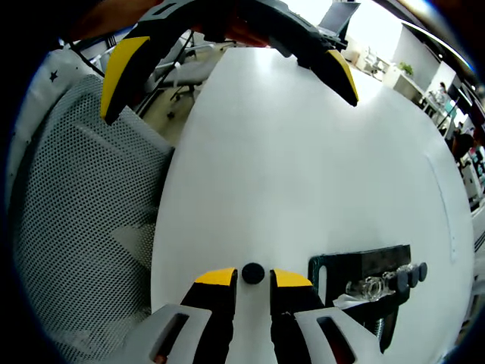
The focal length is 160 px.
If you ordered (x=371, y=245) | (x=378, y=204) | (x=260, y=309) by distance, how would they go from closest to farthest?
(x=260, y=309), (x=371, y=245), (x=378, y=204)

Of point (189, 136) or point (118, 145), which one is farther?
point (189, 136)

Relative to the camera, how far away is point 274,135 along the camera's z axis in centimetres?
19.9

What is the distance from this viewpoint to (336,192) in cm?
16.7

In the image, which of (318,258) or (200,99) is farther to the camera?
(200,99)

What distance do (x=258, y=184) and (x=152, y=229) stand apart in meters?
0.13

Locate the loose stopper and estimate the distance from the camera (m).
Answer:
(253,273), 0.119 m

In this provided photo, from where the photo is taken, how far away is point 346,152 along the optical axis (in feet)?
0.64

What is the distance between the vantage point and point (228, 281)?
0.285 ft

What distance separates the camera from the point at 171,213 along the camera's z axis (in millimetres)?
152

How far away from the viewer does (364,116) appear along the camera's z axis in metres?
0.24

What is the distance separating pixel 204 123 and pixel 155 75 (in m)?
1.27

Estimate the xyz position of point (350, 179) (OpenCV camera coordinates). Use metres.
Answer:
(0.127, -0.018, 0.175)

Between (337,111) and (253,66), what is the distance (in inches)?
8.86

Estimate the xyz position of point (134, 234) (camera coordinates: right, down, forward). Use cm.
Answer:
(-12.4, 4.4, 13.6)

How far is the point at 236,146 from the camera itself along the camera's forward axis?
0.619 ft

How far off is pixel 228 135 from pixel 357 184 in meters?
0.18

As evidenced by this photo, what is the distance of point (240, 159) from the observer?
0.595ft
